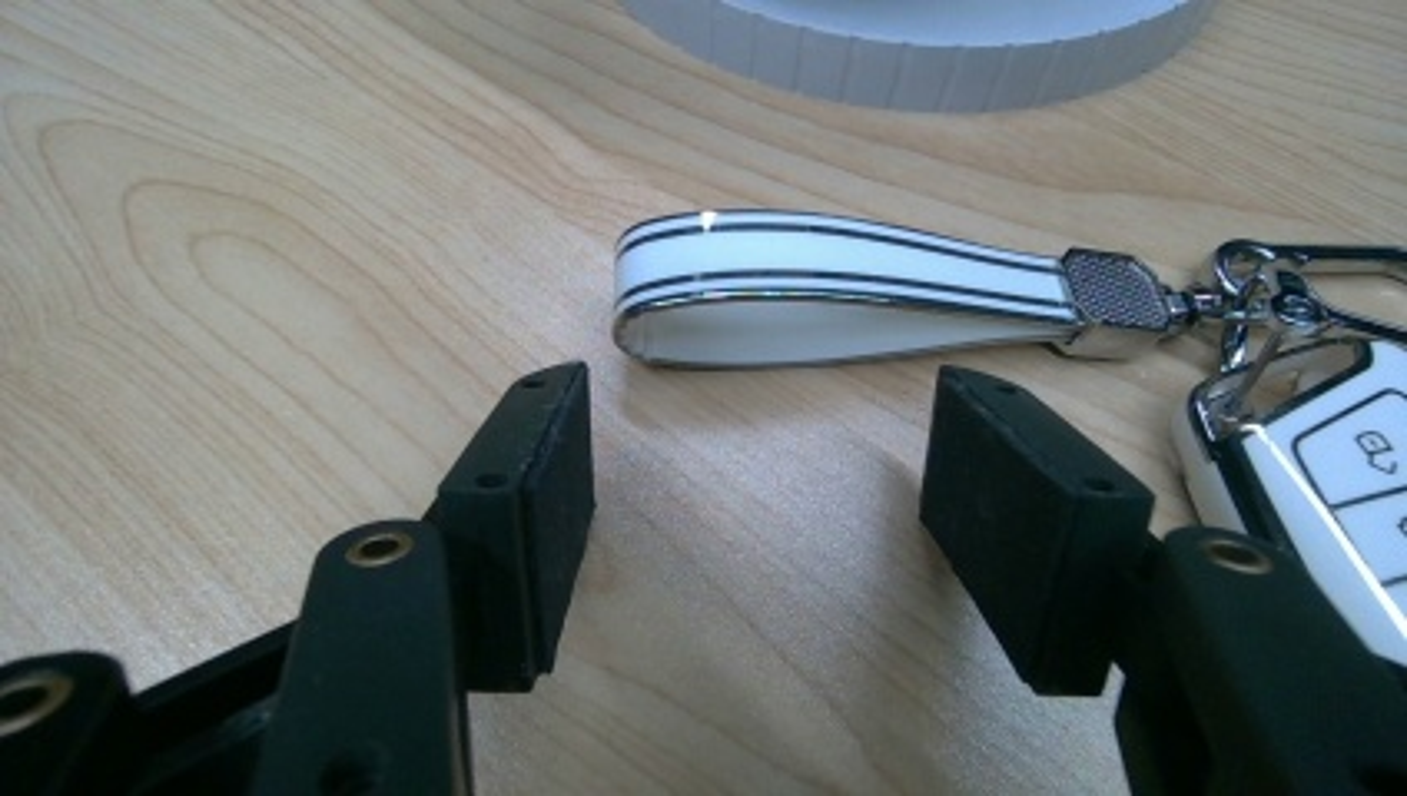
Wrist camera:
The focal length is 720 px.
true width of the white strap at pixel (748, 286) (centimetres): 2.2
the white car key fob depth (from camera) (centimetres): 9.7
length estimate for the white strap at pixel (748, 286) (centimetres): 7.2
